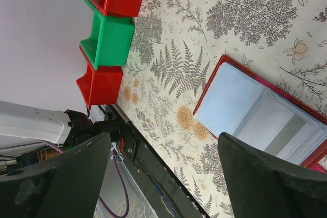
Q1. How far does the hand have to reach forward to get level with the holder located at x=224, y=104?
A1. ~92 millimeters

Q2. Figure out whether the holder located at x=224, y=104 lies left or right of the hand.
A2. right

